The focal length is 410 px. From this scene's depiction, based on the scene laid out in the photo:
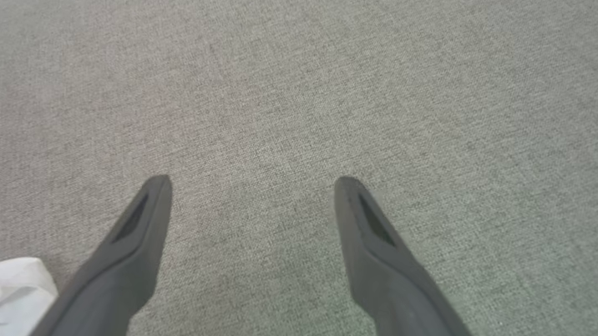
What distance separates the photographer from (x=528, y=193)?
16.6 centimetres

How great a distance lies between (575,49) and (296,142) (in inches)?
5.25

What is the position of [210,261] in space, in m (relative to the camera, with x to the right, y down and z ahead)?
(-0.035, 0.036, 0.165)

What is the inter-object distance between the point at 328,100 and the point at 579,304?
115 mm

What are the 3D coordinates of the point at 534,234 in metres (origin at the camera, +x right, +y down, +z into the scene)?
(0.082, 0.023, 0.159)

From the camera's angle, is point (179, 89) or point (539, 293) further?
point (179, 89)

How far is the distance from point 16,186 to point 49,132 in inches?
1.22

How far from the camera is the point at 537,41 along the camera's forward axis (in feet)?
0.66

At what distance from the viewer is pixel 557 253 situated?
15.6 cm

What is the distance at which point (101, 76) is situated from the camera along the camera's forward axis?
21.7cm

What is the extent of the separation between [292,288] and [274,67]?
0.11 metres

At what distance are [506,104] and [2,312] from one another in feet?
0.72

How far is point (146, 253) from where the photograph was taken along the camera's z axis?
0.276 ft

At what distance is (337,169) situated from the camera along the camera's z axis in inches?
6.93

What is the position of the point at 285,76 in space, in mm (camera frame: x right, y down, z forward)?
(-7, -45, 202)

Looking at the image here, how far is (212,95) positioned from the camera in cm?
20.1

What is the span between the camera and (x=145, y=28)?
0.23m

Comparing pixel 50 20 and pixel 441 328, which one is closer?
pixel 441 328

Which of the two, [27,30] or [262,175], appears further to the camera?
[27,30]

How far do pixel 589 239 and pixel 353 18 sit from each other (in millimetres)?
138

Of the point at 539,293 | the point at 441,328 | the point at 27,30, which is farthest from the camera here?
the point at 27,30

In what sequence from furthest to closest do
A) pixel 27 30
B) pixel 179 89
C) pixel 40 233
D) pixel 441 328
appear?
pixel 27 30 > pixel 179 89 > pixel 40 233 > pixel 441 328

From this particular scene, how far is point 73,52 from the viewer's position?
23.1 centimetres
